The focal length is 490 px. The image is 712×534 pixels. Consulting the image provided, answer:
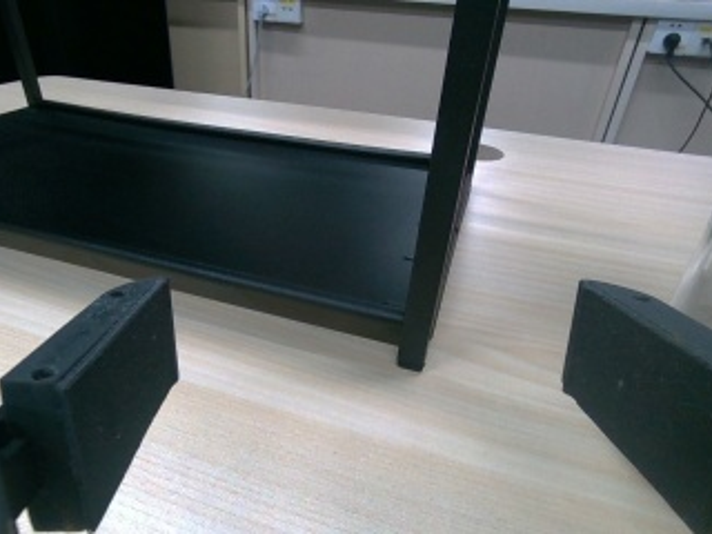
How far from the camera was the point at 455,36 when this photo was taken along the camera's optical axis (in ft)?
0.467

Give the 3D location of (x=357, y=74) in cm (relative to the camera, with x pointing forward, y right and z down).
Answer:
(160.3, 0.2, -63.7)

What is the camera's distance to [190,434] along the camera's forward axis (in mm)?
171

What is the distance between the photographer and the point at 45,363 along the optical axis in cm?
6.1

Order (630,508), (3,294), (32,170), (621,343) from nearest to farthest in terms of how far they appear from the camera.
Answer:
(621,343), (630,508), (3,294), (32,170)

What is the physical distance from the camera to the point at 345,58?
62.52 inches

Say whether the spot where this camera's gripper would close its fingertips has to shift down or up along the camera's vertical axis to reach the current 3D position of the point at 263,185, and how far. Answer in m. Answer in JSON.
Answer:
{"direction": "up", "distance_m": 0.067}

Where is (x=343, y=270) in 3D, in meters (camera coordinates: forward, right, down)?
(0.269, -0.007, 0.002)

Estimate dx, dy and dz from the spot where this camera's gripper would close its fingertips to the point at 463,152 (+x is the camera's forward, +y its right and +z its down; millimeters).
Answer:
(45, 33, -43)

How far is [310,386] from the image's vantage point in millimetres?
197

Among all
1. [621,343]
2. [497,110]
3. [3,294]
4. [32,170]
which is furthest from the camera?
[497,110]

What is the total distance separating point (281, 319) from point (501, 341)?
0.106 m

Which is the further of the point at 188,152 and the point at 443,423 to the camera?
the point at 188,152

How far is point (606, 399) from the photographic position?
9.4cm

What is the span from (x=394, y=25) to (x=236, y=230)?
4.655 ft

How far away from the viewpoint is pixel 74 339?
6.7 cm

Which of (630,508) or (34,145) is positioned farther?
(34,145)

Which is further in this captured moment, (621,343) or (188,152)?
(188,152)

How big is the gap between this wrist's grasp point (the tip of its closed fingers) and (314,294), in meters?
0.106

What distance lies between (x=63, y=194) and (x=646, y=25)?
1.565 metres

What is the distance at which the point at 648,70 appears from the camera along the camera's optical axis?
1.423m

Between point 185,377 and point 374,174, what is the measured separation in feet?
0.817

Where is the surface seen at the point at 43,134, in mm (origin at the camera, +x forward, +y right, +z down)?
(414, -280, -119)

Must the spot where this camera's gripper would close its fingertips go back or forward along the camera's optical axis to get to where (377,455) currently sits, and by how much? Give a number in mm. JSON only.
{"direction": "forward", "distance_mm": 59}

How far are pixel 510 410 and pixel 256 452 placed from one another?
0.332ft

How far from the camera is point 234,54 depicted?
1.700 meters

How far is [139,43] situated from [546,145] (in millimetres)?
1288
